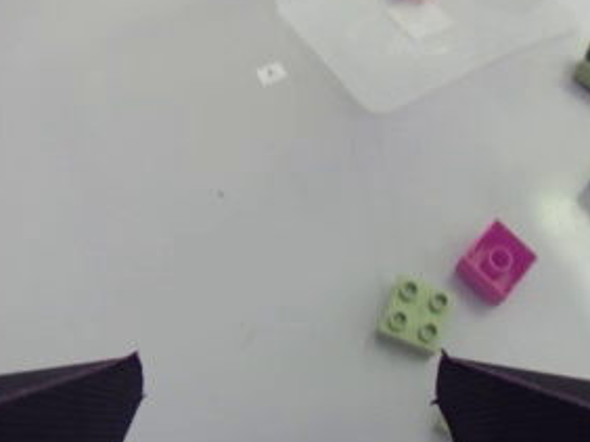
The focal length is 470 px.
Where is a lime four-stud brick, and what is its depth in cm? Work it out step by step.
Position in the image: (417, 313)
Edges: (404, 347), (427, 286)
Apparent size = sqrt((427 - 404)**2 + (347 - 286)**2) = 65 px
Actual size ~ 3.2 cm
Distance = focal length * actual size / apparent size = 470 * 3.2 / 65 = 23.1 cm
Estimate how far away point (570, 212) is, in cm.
25.7
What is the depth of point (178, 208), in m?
0.280
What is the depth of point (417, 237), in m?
0.260
